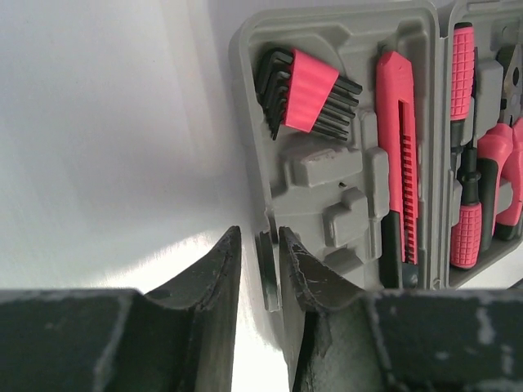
**Left or right of the claw is the red handle at (466, 234)?**
right

**how far in front of the tool tip is the red handle at (466, 234), along the approach
Use centimeters. Leave out the unit.**
4.8

